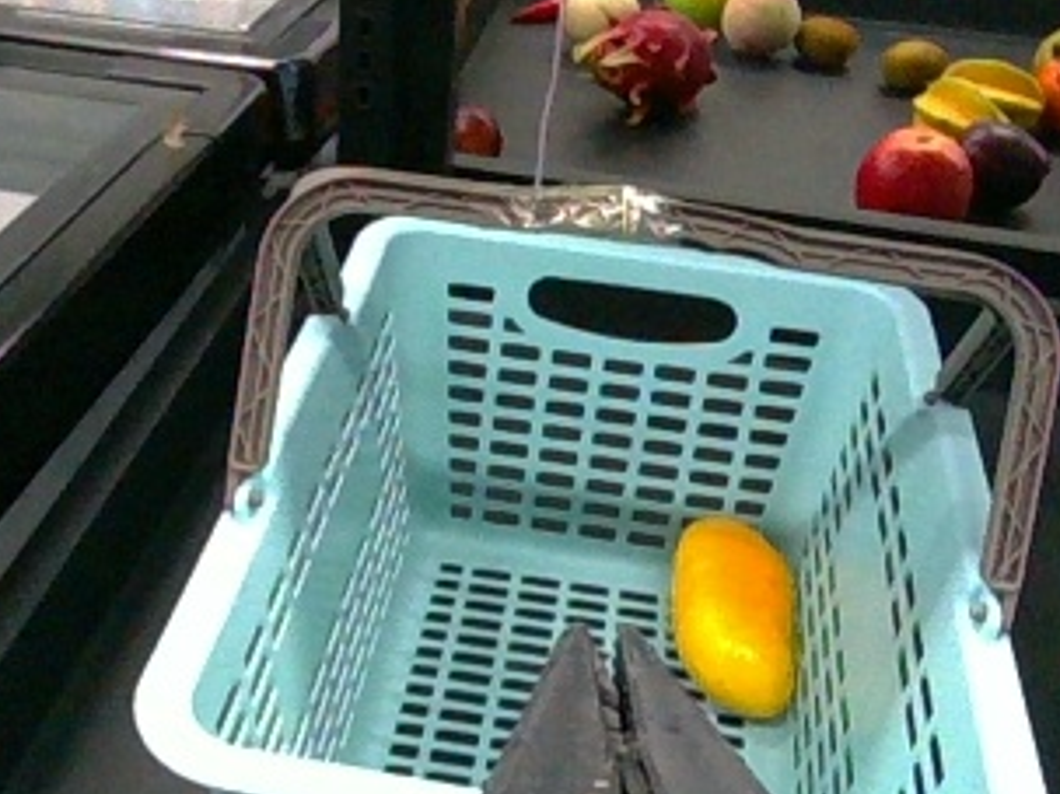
How wide is the mango, so I know how far to open the claw, in mm?
63 millimeters

Depth-wise, which is further back, the mango or the basket?
the mango

How far is it from the basket at column 893, row 767 over to the mango at column 736, row 613, in mm?
183 millimeters

